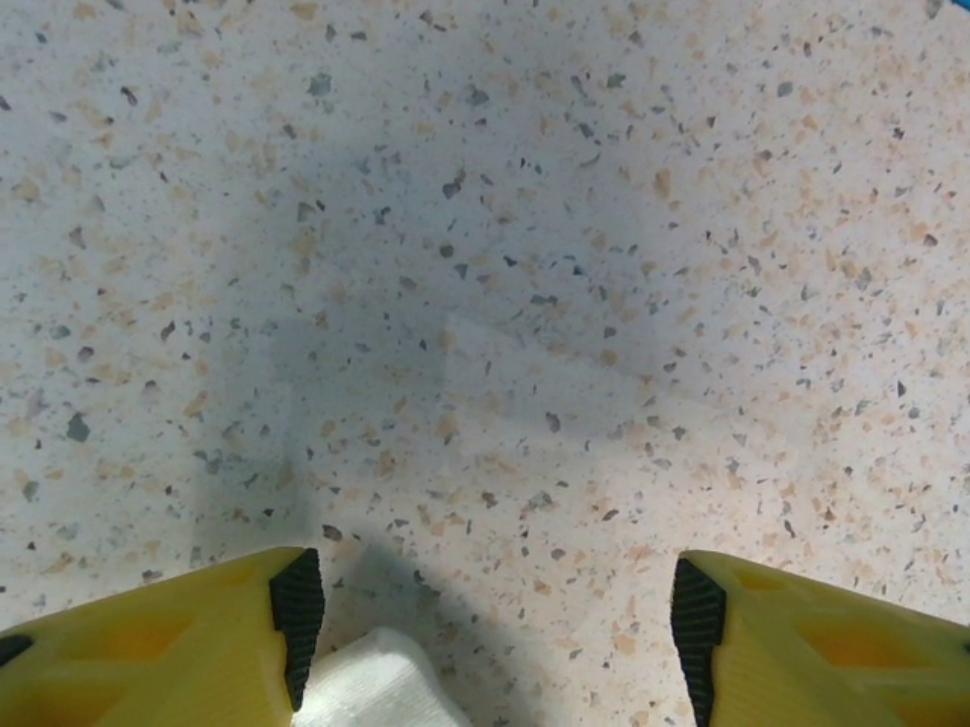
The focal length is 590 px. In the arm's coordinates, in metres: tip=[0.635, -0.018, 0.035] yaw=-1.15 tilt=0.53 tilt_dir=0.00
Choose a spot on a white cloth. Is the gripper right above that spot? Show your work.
White cloth: pixel (379, 682)
Going straight down, the gripper lands at: (473, 550)
Error right in the picture ~ -0.017 m
Error up in the picture ~ -0.021 m
Picture right, in the arm's axes = (cos(yaw), sin(yaw)) = (cos(-1.15), sin(-1.15)) = (0.408, -0.913)
Picture up, in the arm's axes = (-sin(yaw), cos(yaw)) = (0.913, 0.408)
Move = error right * picture right + error up * picture up = -0.017 * (0.408, -0.913) + (-0.021) * (0.913, 0.408) = (-0.026, 0.007) m
Target = tip + move = (0.635, -0.018) + (-0.026, 0.007) = (0.609, -0.011) m
Distance to move = sqrt((-0.026)**2 + 0.007**2) = 0.027 m
Lined up (within 0.02 m)? 0.027 >= 0.02, so no
